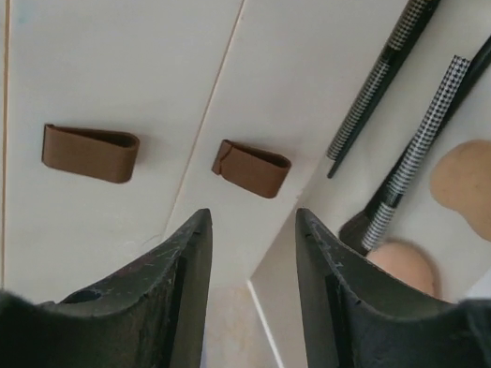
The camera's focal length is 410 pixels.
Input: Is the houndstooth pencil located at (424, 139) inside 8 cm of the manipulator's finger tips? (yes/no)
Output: no
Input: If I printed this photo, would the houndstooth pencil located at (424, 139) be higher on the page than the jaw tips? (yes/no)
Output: yes
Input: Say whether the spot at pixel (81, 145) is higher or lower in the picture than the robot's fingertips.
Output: higher
